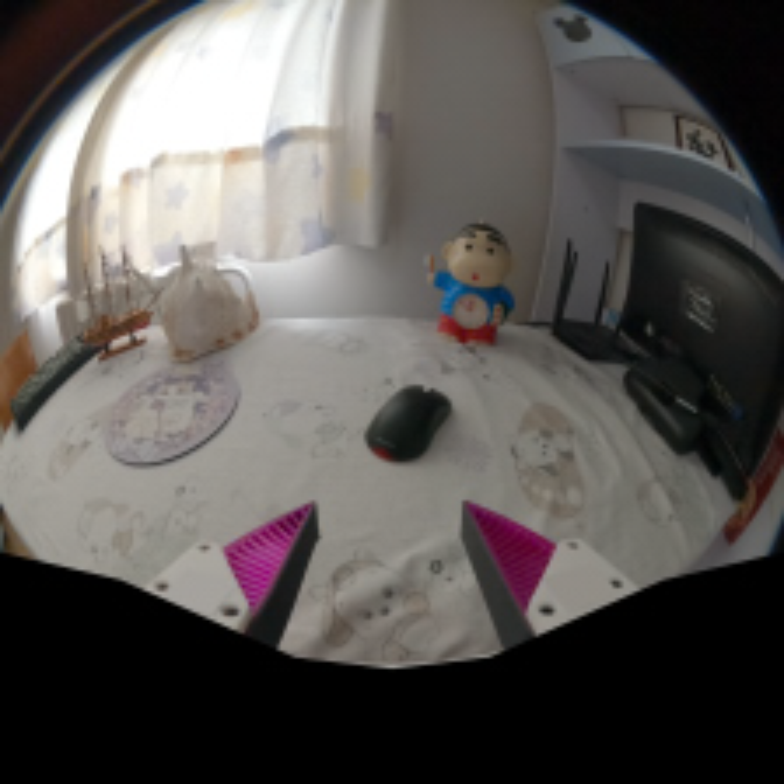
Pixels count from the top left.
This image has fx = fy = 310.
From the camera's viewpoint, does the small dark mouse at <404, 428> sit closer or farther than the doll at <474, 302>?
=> Closer.
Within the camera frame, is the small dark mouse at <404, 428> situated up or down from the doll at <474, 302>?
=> Down.
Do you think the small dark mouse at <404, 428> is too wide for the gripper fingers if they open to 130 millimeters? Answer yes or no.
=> No.
